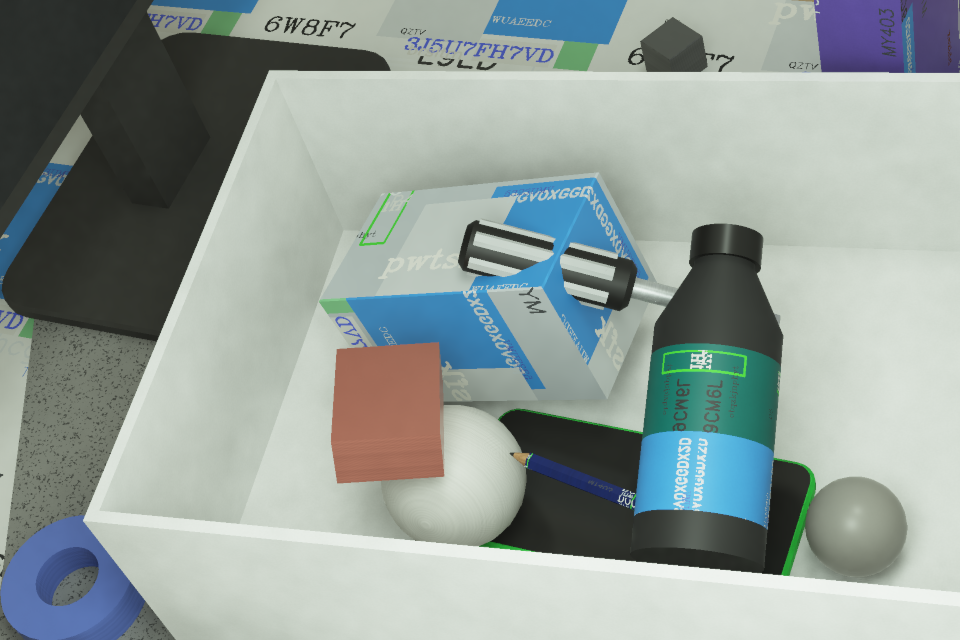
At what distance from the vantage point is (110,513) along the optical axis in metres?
0.72

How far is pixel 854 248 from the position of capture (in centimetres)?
86.5

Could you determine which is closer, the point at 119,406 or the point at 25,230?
the point at 119,406

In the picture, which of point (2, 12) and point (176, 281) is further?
point (176, 281)

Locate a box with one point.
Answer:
[490,314]

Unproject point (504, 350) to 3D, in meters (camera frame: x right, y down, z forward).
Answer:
(0.011, 0.014, 0.795)

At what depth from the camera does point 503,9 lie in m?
1.04

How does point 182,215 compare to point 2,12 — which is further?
point 182,215

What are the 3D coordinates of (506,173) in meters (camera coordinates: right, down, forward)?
(0.013, -0.074, 0.881)

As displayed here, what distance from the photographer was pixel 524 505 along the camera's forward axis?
80.7cm

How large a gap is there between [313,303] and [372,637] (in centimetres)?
22.7

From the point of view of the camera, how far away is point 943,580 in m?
0.75

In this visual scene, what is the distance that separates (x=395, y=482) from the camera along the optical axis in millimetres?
765

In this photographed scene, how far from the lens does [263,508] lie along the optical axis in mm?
851

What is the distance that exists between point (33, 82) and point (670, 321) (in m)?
0.34

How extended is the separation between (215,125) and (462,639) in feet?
1.33

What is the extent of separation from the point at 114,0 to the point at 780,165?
348mm

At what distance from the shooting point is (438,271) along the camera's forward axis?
794mm
